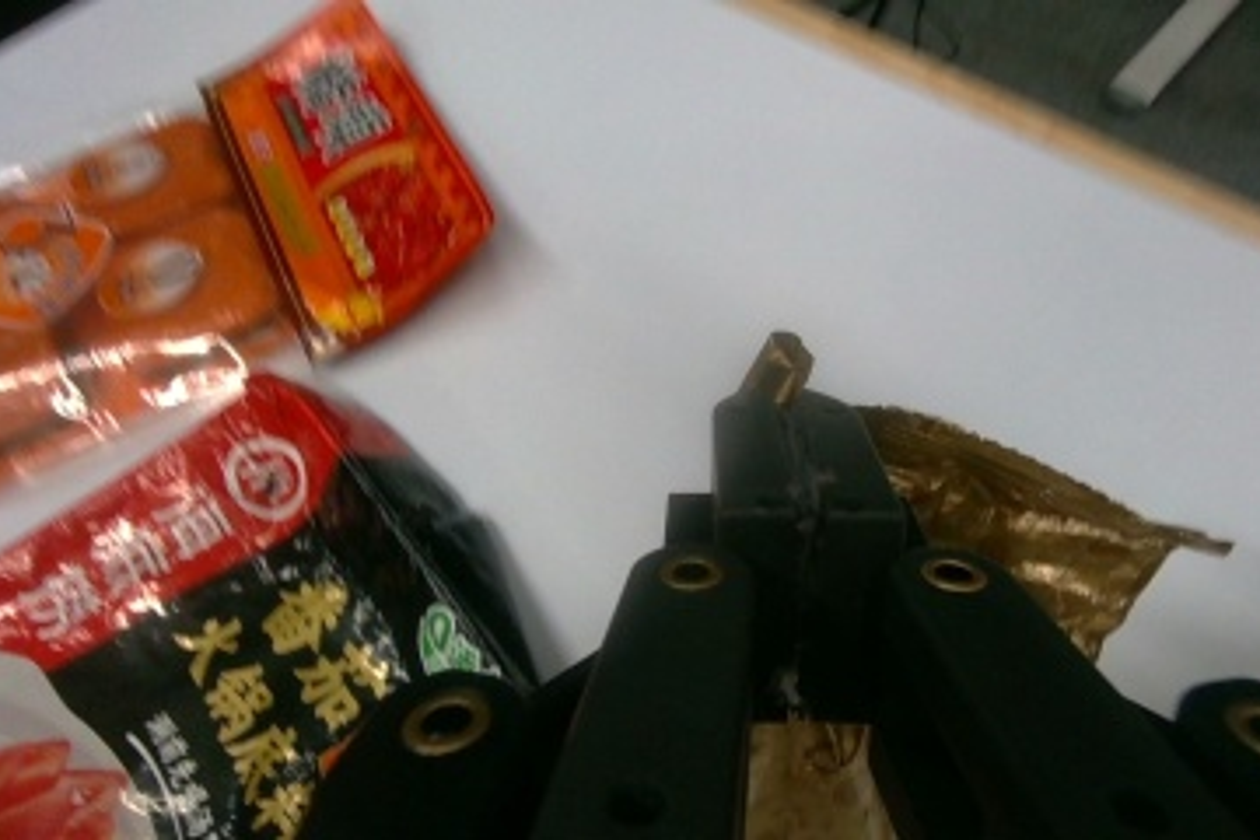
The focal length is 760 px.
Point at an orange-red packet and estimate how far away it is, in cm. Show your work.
Pixel: (362, 183)
Opposite edges: (264, 222), (439, 119)
Size in the image = √((439 − 264)² + (222 − 119)²) = 203 px
True size ≈ 8.4 cm
Distance = focal length × true size ÷ size in the image = 760 × 8.4 ÷ 203 = 31.4 cm
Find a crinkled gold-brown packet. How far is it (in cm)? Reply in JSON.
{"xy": [999, 505], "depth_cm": 11.2}
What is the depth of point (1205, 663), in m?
0.23
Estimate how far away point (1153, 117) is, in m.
1.21
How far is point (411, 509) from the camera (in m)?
0.23
